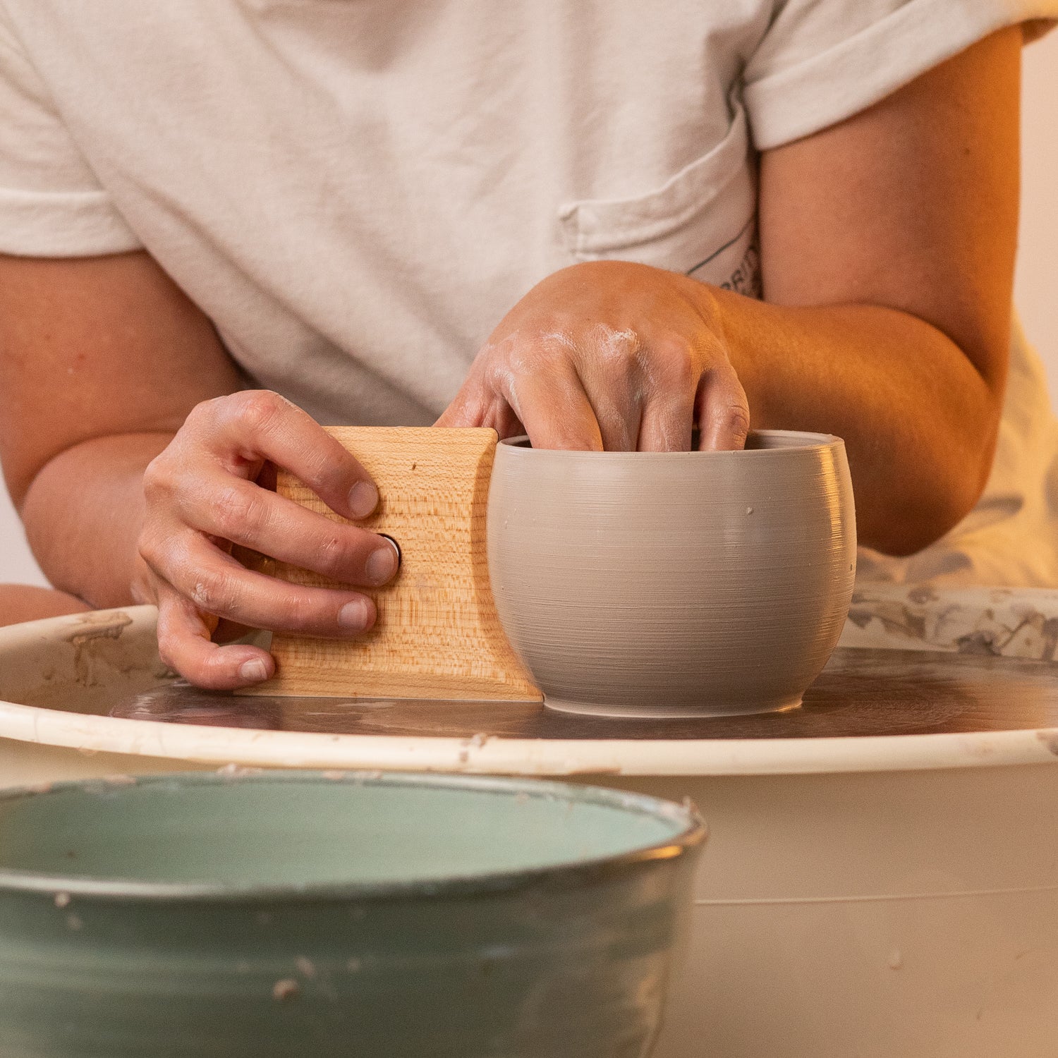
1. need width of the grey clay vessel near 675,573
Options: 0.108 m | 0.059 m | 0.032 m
0.108 m
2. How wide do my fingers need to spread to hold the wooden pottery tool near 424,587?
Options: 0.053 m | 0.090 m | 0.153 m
0.090 m
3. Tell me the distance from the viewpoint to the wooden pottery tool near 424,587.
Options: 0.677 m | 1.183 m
0.677 m
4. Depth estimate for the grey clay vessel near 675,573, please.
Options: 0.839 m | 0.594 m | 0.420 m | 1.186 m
0.594 m
